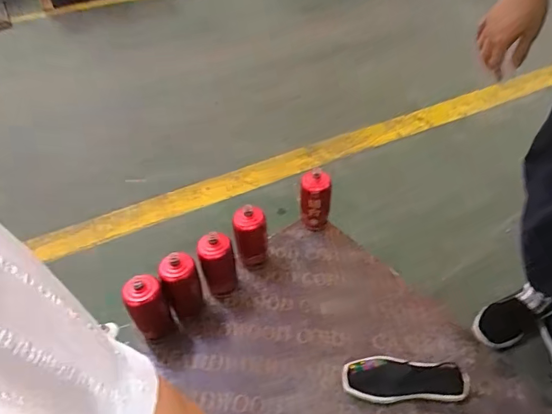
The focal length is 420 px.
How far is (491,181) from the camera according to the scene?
134.6cm

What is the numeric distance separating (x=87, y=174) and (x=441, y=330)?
1.199 m

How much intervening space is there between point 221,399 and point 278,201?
61.1 centimetres

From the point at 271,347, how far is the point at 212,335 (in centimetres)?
13.4

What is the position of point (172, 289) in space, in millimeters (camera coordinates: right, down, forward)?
(-220, 174, 894)

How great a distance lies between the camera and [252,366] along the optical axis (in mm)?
895

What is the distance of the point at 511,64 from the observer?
26.25 inches

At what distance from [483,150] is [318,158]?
1.784 feet

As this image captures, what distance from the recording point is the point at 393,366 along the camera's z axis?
84.2 centimetres

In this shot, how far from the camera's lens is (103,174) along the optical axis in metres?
1.431

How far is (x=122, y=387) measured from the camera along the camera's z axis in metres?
0.252

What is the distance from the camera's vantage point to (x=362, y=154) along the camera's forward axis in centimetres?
143.9

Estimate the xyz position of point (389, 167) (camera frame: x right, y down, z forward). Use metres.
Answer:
(0.379, -0.133, 1.403)

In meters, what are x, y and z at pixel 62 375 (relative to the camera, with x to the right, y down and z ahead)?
(-0.102, 0.081, 0.202)

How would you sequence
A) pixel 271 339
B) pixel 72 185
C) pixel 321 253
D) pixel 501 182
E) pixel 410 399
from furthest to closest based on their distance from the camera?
pixel 72 185 → pixel 501 182 → pixel 321 253 → pixel 271 339 → pixel 410 399

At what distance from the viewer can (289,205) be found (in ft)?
4.216

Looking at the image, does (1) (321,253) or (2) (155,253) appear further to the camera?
(2) (155,253)

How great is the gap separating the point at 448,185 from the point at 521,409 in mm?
734

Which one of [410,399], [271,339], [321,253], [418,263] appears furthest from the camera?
[418,263]

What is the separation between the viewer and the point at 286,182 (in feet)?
4.556

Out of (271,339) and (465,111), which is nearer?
(271,339)

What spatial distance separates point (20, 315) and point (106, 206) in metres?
1.456
